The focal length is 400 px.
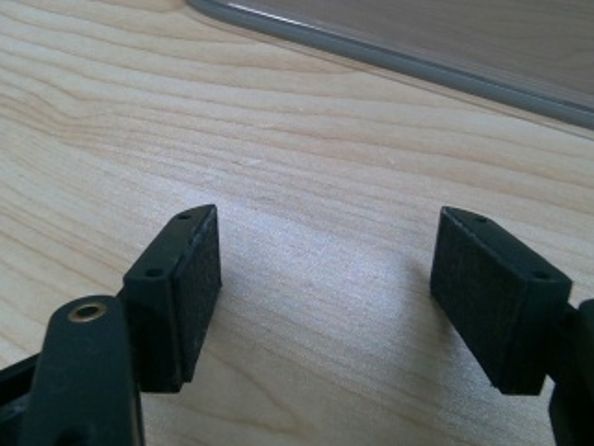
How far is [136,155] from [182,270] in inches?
2.89

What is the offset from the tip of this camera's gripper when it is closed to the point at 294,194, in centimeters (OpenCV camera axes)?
(-0.9, -1.5, 0.8)

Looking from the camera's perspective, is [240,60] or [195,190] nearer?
[195,190]

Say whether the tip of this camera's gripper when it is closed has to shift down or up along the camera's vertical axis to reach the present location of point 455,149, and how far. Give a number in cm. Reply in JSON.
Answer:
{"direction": "up", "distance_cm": 3.0}

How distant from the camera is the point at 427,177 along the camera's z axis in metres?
0.124

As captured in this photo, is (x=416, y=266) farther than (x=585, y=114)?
No

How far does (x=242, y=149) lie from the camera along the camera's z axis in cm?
12.9

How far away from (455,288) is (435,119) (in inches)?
2.86

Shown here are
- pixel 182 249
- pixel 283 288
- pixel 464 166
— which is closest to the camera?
pixel 182 249

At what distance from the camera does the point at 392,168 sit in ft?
0.412

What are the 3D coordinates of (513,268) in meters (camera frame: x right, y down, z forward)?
(0.036, 0.008, 0.067)

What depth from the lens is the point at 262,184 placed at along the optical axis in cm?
12.2

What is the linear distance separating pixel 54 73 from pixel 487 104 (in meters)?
0.155

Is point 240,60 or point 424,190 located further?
point 240,60

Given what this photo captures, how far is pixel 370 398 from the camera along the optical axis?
9.3 centimetres

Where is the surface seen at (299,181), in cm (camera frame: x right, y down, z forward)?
(0.1, -1.3, 12.3)

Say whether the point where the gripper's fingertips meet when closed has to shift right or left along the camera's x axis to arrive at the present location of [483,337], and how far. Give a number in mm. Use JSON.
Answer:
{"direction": "right", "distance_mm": 26}

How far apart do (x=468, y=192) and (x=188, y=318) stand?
91mm

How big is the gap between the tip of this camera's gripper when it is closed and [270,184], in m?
0.026

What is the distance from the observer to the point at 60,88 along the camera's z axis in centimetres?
14.1

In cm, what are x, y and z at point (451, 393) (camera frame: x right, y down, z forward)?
(3.6, 4.0, 9.4)

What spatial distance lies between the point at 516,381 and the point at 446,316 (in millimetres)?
35

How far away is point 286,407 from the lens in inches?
3.63

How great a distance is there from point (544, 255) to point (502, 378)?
0.058 m

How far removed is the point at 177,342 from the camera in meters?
0.067

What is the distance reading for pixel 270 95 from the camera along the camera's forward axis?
14.0cm

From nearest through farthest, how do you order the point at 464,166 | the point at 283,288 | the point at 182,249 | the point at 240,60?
the point at 182,249
the point at 283,288
the point at 464,166
the point at 240,60
